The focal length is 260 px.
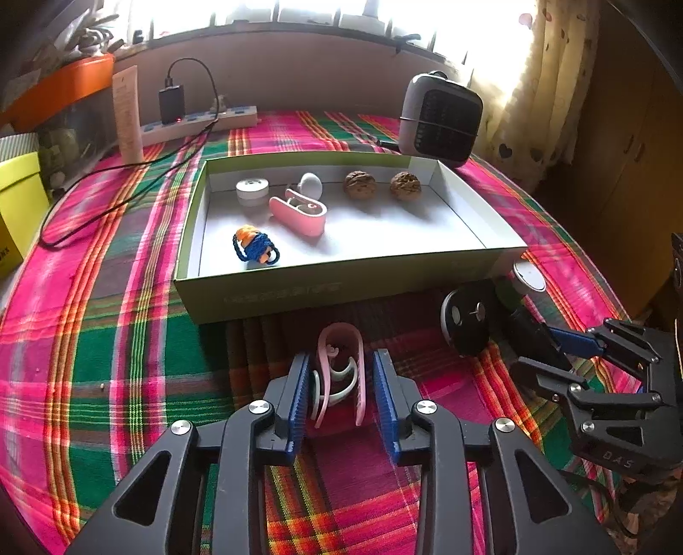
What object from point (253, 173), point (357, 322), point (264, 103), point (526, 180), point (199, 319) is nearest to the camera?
point (199, 319)

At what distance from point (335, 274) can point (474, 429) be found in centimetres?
9.3

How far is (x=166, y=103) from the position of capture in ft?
0.913

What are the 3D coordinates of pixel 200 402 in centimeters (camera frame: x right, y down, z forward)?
(-6.7, 5.4, 10.5)

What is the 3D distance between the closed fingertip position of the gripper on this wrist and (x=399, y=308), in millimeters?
52

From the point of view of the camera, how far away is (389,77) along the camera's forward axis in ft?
1.609

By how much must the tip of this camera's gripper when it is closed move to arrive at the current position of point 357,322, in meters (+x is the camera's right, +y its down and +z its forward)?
(0.009, -0.016, 0.017)

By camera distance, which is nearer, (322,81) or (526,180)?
(322,81)

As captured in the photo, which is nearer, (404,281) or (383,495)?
(383,495)

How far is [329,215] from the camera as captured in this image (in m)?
0.208

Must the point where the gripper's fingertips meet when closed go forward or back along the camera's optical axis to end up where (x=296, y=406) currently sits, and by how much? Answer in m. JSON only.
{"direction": "back", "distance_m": 0.050}

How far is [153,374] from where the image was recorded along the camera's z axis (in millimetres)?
107

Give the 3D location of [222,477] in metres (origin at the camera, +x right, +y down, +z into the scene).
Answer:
(-0.029, 0.045, 0.047)

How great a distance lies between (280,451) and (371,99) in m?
0.698

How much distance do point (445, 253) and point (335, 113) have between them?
1.649 feet

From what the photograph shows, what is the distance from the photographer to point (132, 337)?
4.56 inches

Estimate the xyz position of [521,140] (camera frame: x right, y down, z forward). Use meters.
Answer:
(0.569, -0.476, 0.589)

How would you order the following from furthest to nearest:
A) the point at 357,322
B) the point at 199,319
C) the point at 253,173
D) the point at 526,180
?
1. the point at 526,180
2. the point at 253,173
3. the point at 357,322
4. the point at 199,319

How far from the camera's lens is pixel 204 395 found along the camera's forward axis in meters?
0.108

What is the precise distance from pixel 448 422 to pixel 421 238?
0.165 metres

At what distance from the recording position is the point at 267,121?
383 millimetres

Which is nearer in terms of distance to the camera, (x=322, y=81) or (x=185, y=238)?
(x=185, y=238)

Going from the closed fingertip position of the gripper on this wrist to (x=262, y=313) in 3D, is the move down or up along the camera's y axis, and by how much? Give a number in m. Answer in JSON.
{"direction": "up", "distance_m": 0.022}

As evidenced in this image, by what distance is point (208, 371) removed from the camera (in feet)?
0.381

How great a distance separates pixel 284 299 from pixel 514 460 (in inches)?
4.71

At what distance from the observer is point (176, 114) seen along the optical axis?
0.304 metres

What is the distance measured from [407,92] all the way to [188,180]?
0.291 meters
